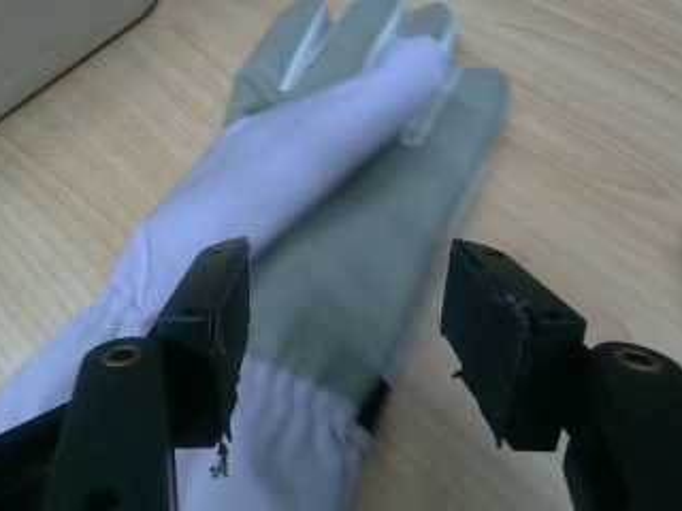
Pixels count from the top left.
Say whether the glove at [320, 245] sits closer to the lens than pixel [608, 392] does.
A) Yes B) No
B
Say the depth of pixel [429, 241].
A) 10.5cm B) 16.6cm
B
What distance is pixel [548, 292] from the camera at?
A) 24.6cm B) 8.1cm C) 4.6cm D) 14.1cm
B
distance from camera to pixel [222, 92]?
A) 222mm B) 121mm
A
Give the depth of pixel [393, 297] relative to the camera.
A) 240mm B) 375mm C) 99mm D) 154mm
D
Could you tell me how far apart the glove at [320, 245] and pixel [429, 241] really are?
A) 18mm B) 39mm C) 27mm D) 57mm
B
